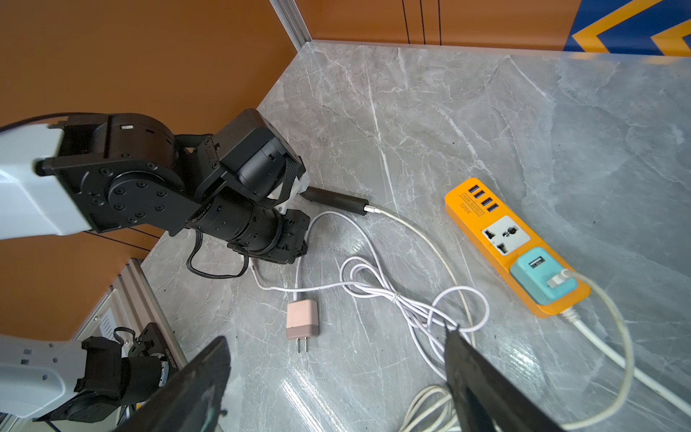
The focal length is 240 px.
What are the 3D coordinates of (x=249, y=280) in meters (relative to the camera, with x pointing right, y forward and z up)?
(-0.158, 0.433, -0.115)

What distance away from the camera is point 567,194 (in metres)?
0.292

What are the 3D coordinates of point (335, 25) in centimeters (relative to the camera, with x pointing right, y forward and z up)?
(-0.7, 62.0, 44.4)

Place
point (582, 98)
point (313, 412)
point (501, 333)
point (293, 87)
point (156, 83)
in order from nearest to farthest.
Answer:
1. point (501, 333)
2. point (313, 412)
3. point (582, 98)
4. point (156, 83)
5. point (293, 87)

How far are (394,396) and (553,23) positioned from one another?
0.547 m

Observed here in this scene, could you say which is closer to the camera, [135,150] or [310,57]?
[135,150]

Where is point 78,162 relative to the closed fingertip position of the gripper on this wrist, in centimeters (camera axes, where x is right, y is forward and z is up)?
(-16.3, 5.6, 7.9)

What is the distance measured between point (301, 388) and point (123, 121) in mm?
341

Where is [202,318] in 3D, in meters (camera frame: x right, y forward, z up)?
(-0.249, 0.442, -0.183)

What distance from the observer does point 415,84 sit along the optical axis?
1.506ft

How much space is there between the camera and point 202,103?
59.4 centimetres

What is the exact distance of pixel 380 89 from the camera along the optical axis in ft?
1.610

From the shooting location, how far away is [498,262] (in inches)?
10.52

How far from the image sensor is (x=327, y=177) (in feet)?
1.493

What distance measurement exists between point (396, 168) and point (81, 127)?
0.363 m

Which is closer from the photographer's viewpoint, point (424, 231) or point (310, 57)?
point (424, 231)

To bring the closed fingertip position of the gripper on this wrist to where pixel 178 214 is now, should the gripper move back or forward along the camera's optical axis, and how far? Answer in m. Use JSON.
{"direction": "forward", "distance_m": 0.103}

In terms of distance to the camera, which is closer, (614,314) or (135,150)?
(135,150)

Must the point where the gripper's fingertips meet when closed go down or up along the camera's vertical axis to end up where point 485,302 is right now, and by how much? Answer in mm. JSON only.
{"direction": "down", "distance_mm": 49}

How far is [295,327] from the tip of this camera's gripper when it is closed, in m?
0.266

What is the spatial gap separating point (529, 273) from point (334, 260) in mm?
243

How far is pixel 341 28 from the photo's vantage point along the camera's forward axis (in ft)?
2.033

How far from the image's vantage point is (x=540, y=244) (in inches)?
10.15

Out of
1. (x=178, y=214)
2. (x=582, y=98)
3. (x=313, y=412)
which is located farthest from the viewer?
(x=582, y=98)

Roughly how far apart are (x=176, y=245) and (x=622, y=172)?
76.1 centimetres

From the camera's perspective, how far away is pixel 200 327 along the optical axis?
43.5 centimetres

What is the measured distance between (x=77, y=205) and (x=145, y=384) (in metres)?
0.366
